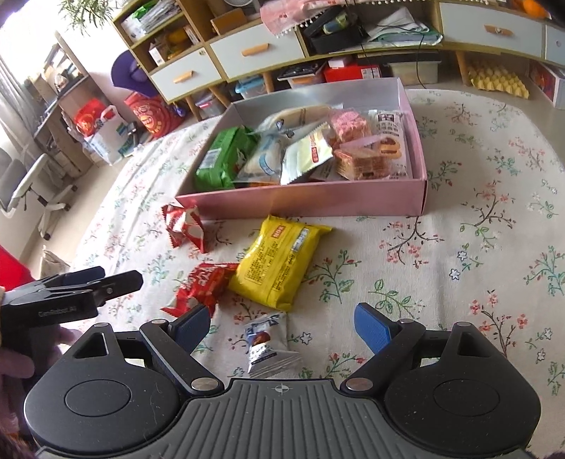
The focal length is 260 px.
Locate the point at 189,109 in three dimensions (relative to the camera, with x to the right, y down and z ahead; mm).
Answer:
(-521, -748, 1270)

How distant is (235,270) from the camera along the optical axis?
9.15 inches

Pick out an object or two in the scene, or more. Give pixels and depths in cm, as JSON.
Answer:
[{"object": "pink cardboard box", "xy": [318, 201], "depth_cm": 22.8}, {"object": "worktop", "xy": [477, 254], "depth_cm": 17.2}, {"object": "small white sachet", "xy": [268, 348], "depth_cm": 17.0}, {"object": "crinkly yellow packet", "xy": [279, 261], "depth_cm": 21.2}]

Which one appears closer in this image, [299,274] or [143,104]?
[299,274]

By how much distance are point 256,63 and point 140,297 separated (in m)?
1.025

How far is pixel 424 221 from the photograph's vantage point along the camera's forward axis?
20.7 cm

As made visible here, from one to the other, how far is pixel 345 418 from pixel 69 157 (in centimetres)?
270.3

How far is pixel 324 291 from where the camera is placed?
20.7 centimetres

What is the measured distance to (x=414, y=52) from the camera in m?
0.686

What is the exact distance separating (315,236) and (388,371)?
16.3 centimetres

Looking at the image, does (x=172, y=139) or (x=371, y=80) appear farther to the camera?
(x=172, y=139)

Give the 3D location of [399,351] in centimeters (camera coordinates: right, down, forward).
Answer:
(3.5, 3.3, 7.0)

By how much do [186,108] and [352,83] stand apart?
1264 millimetres

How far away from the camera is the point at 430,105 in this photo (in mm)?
282

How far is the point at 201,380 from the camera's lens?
0.059 meters

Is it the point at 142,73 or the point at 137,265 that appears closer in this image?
the point at 137,265

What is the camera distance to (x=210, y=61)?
2.996ft

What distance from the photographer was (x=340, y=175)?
22.9 centimetres
